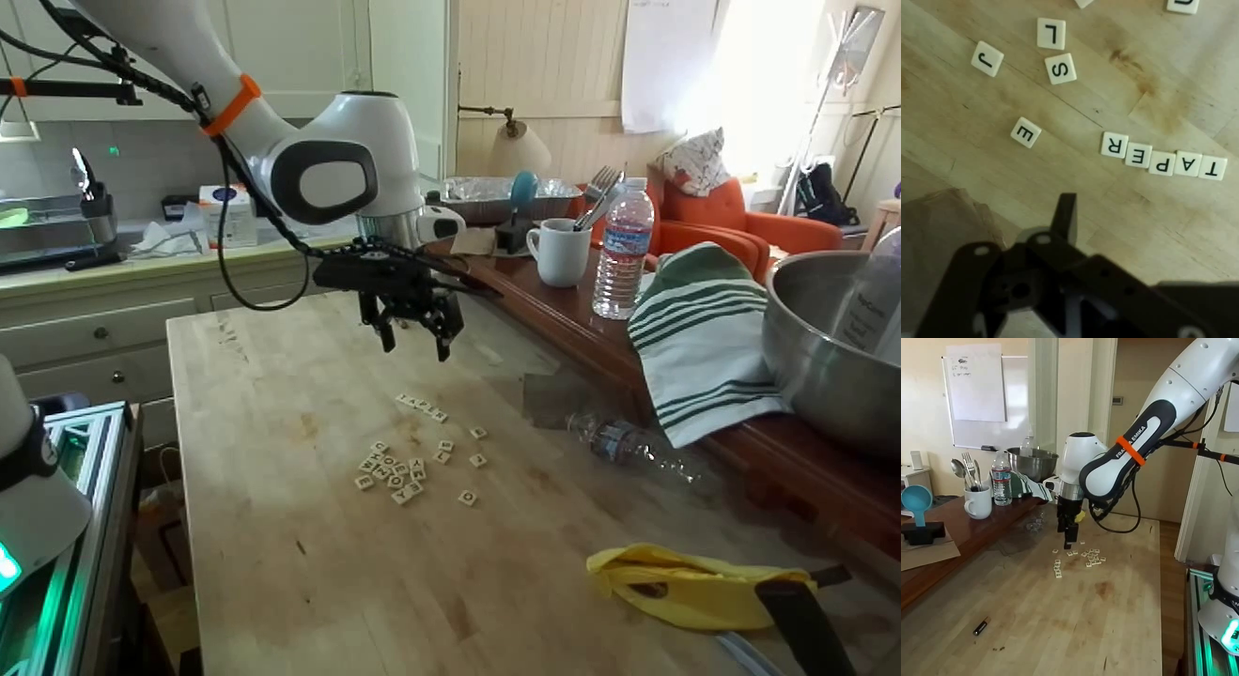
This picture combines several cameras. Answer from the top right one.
Prompt: How wide must the gripper open to fit around the tiles near [1161, 164]? No need to be exact.
Response: 19 mm

